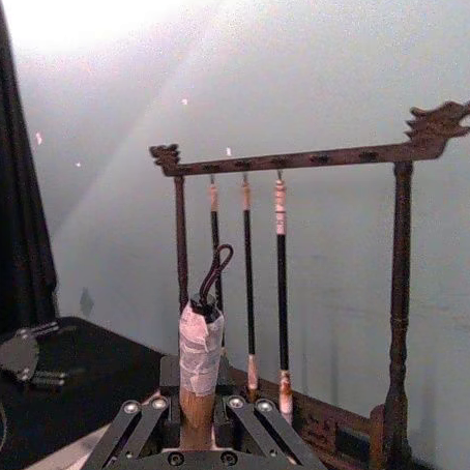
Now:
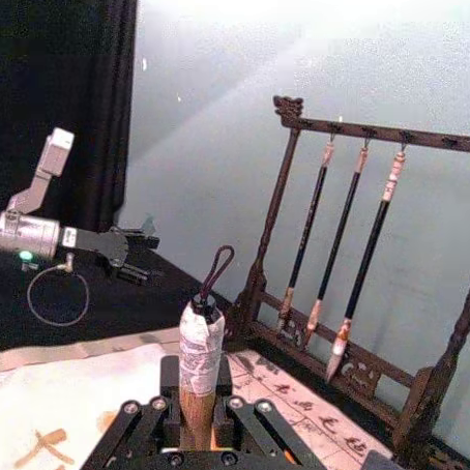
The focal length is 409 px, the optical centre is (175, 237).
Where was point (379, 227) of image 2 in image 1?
[283, 266]
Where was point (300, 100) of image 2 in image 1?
[175, 146]
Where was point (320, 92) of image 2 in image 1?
[201, 131]
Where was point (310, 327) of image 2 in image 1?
[251, 387]
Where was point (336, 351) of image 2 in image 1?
[284, 409]
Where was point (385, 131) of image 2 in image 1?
[259, 161]
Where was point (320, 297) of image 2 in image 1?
[252, 352]
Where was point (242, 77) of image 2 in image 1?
[128, 130]
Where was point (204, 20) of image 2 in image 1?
[79, 83]
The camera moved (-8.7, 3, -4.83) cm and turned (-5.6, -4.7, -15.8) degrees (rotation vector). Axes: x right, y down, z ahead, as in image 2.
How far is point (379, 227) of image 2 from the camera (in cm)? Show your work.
Match in image 1: (283, 266)
Lens distortion: small
With the camera's turn undone = (283, 266) rotated by (5.6, 4.7, 15.8) degrees = (312, 260)
Parallax in x = 312 - 379 = -67 px
Pixels from centre = 312 - 175 = 137 px
Depth = (focal length * move right - pixels from centre * move ahead) / parallax = (409 * (-8.7) - 137 * (-4.83)) / (-67) = (-3558.3 - (-661.71)) / (-67) = -2896.59 / (-67) = 43.2 cm
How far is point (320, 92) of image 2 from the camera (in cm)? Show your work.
Match in image 1: (201, 131)
Lens distortion: small
With the camera's turn undone = (201, 131) rotated by (5.6, 4.7, 15.8) degrees = (271, 102)
Parallax in x = 271 - 320 = -49 px
Pixels from centre = 271 - 175 = 96 px
Depth = (focal length * move right - pixels from centre * move ahead) / parallax = (409 * (-8.7) - 96 * (-4.83)) / (-49) = (-3558.3 - (-463.68)) / (-49) = -3094.62 / (-49) = 63.2 cm
